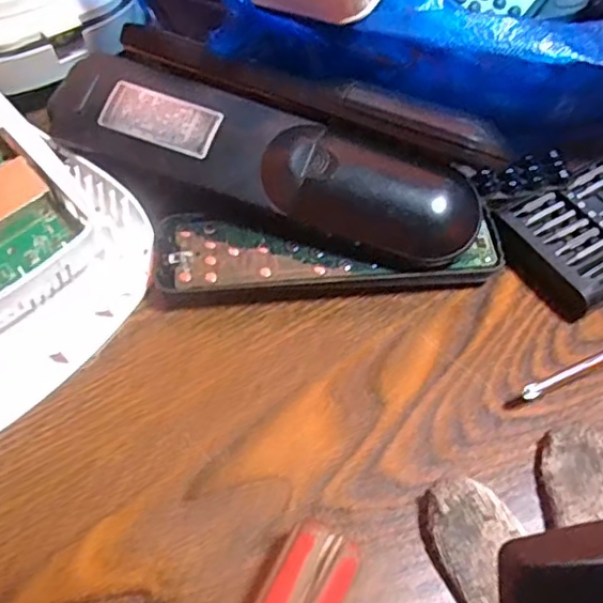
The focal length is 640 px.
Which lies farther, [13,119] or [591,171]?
[591,171]

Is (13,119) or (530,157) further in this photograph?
(530,157)

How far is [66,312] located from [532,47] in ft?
0.782

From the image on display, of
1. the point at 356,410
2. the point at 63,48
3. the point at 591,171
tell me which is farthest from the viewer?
the point at 63,48

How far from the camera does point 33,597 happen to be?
0.734 feet

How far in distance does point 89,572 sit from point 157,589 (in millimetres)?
26

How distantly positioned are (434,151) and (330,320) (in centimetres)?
8.9

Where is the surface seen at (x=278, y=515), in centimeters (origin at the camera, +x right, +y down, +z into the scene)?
(-0.9, 8.0, 24.0)

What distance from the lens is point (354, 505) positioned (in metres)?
0.242

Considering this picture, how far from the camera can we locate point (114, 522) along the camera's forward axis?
0.238m

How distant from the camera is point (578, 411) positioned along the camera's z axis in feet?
0.866

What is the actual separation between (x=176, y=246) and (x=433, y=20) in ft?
0.516

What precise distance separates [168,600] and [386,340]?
0.135 metres

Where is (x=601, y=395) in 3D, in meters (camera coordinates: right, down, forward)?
(0.126, 0.039, 0.269)

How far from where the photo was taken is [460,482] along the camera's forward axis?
0.778ft

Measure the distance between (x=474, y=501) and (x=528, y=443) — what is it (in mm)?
38

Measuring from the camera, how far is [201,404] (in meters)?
0.264

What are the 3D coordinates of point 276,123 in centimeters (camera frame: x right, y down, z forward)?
(-1.1, -8.1, 29.3)

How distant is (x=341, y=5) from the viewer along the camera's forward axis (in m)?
0.294

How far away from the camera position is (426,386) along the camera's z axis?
0.270 m

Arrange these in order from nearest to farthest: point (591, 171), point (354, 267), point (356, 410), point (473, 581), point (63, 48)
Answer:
point (473, 581), point (356, 410), point (354, 267), point (591, 171), point (63, 48)

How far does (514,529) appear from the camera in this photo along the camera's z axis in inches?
9.11
